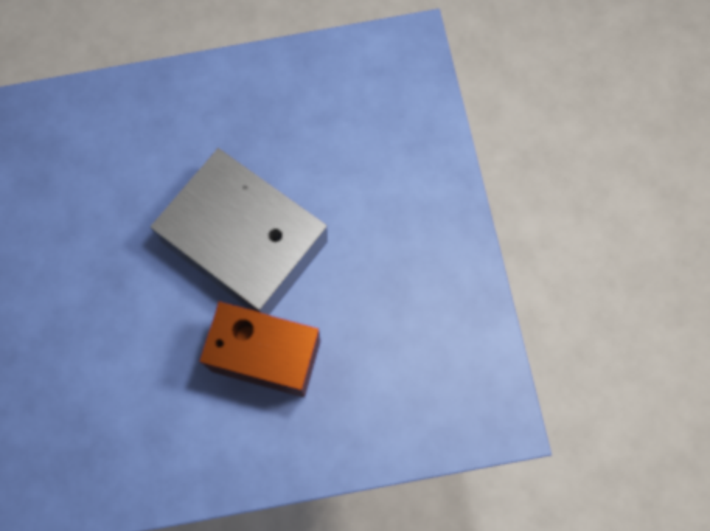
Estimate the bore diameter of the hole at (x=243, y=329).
2.3 cm
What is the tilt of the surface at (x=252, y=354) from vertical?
90 deg
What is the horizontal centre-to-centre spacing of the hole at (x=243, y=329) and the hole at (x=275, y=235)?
11.4 cm
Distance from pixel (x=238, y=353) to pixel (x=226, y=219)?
15.6 cm
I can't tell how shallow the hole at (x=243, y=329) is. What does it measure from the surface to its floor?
3.8 cm
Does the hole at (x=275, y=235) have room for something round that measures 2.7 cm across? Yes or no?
no
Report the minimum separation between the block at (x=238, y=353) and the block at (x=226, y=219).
0.7 cm
